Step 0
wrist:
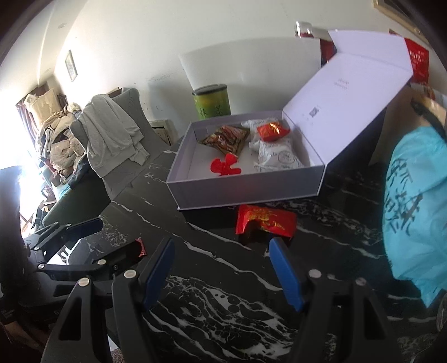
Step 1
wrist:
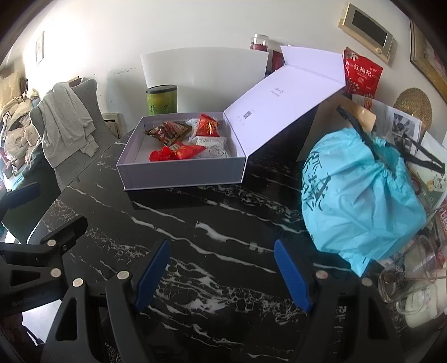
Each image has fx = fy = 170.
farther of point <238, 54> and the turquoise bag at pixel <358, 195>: point <238, 54>
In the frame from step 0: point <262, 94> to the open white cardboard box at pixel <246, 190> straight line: 29.0 centimeters
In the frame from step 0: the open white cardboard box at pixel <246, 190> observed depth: 23.5 centimeters
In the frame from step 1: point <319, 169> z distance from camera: 19.9 centimeters
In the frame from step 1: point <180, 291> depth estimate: 18.1 centimeters
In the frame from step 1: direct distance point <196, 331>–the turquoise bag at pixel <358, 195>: 24.2 centimeters
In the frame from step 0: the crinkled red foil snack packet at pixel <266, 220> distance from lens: 19.7 centimeters
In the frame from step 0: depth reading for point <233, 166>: 31.9 centimeters
